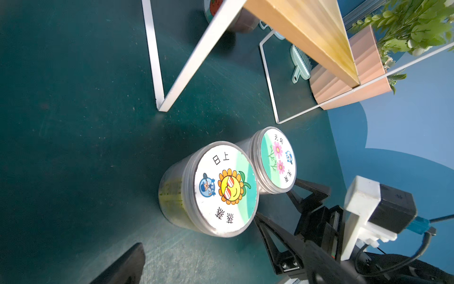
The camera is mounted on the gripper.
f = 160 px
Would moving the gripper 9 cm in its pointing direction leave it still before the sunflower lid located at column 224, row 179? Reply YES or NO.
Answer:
NO
